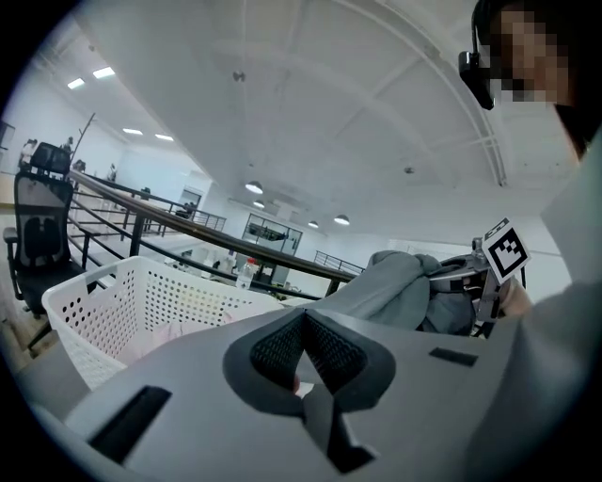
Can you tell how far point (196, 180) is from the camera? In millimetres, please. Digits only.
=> 4304
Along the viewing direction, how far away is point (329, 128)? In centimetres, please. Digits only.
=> 263
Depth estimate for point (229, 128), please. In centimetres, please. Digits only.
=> 283
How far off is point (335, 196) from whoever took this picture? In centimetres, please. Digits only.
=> 518
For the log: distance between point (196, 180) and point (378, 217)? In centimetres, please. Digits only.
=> 682
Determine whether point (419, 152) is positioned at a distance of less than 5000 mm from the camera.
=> yes
